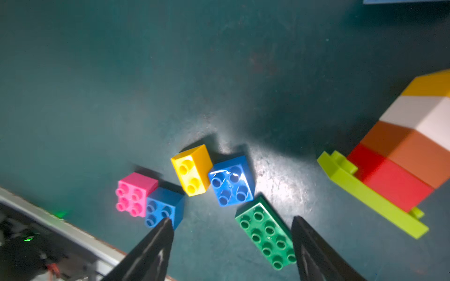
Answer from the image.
right or left: gripper position relative to the green brick near (266, 229) in the photo?
Left.
Within the camera frame, is the blue brick near (230, 176) situated up or down from the green brick near (266, 229)?
Up.
